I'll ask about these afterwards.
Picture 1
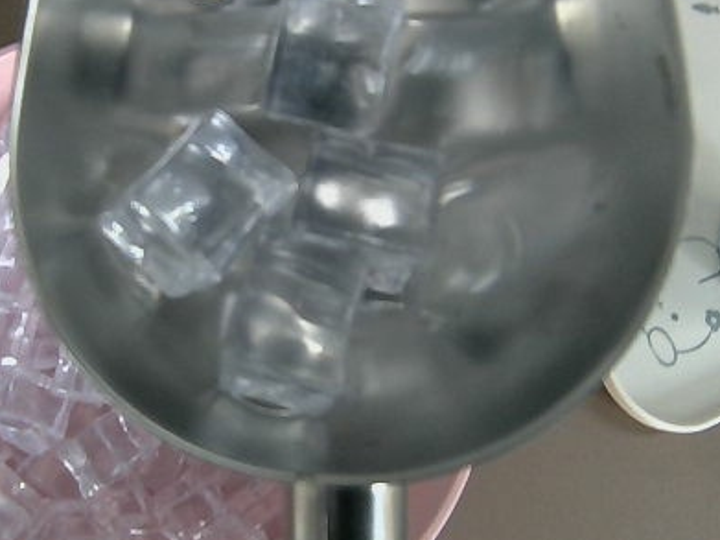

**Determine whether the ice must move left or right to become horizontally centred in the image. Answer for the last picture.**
right

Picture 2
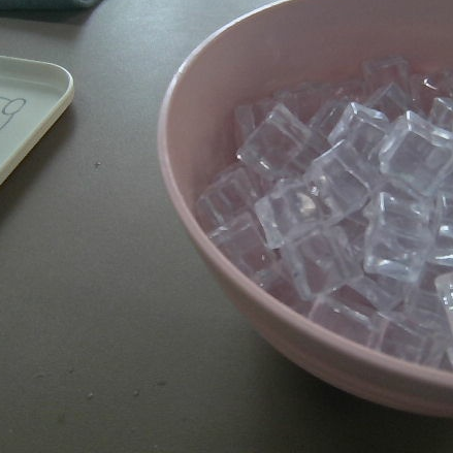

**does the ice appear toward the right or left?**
right

